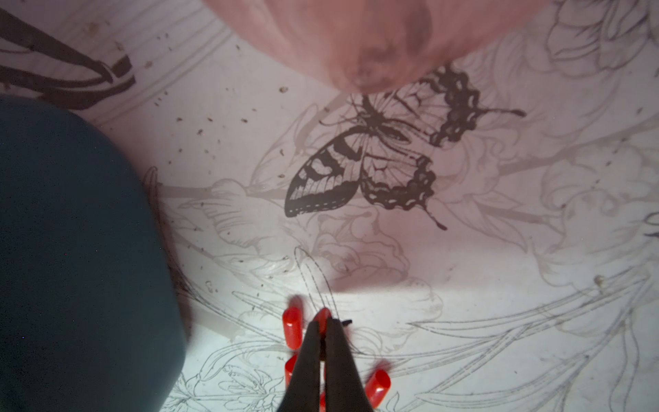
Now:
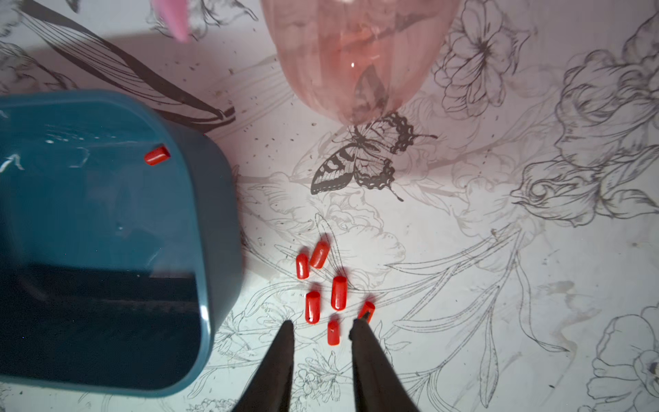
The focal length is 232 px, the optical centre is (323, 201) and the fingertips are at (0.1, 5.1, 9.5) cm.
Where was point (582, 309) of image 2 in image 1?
out of view
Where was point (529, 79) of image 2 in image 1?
out of view
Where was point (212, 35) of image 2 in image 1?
out of view
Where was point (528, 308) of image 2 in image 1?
[627, 384]
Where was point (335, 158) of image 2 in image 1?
[326, 155]
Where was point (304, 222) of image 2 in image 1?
[276, 260]
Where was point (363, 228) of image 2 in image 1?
[374, 271]
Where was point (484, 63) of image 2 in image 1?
out of view
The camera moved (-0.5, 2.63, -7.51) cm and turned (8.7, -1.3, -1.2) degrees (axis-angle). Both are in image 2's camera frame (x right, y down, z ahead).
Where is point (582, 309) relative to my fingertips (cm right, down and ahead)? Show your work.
Same point in image 1: out of view, so can't triangulate
Depth by eye ≈ 16.1 cm
Right of the camera ≈ 18.1 cm
Down from the camera ≈ 7.0 cm
From the fingertips = (right, down, depth) − fingertips = (18.1, 7.0, 16.1) − (0.1, 5.1, 9.5) = (18.0, 1.9, 6.6) cm
Would closing now pinch that exact spot? no
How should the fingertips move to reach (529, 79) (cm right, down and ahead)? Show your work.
Same point in image 1: out of view, so can't triangulate
Depth by eye ≈ 14.4 cm
Right of the camera ≈ 12.8 cm
Down from the camera ≈ -7.1 cm
From the fingertips = (right, down, depth) − fingertips = (12.8, -7.1, 14.4) − (0.1, 5.1, 9.5) = (12.7, -12.2, 4.9) cm
Would closing now pinch that exact spot? no
